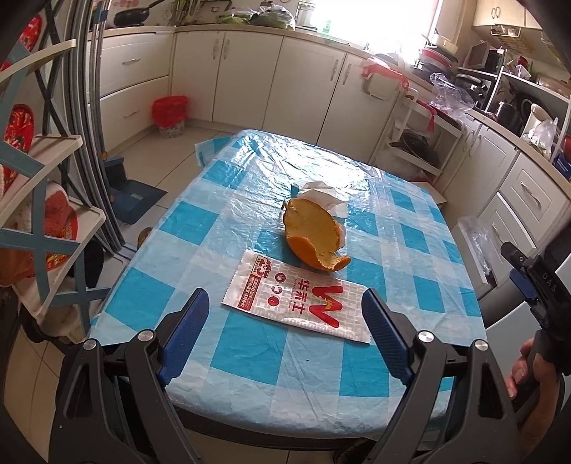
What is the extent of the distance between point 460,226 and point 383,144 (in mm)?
699

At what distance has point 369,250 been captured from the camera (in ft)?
0.929

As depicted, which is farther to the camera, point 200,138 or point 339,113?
point 200,138

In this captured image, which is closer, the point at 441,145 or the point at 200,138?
the point at 441,145

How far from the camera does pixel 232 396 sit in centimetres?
13.1

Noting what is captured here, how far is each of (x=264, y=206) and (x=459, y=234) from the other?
2.815ft

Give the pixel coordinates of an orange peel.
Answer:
[314,239]

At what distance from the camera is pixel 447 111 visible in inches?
30.47

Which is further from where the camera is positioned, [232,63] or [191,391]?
[232,63]

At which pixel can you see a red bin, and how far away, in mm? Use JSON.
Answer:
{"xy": [170, 110], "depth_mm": 1055}

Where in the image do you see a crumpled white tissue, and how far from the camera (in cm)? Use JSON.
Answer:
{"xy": [321, 194], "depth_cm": 26.2}

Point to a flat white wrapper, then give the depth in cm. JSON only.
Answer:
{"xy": [296, 299], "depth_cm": 20.6}

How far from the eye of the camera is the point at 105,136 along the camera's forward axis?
2.611 feet

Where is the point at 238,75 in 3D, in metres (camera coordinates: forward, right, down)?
(1.071, -0.277, -0.950)

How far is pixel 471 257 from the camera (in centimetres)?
60.1

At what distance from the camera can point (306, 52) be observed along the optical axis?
92.1 cm

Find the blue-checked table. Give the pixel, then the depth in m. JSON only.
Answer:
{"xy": [249, 374], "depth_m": 0.148}

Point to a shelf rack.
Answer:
(43,178)

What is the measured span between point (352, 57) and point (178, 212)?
124.5 cm

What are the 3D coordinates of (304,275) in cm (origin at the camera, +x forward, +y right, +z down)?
(22.7, 2.2, 4.5)

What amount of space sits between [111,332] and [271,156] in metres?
0.369

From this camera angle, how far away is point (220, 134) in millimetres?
1335

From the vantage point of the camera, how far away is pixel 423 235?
343mm
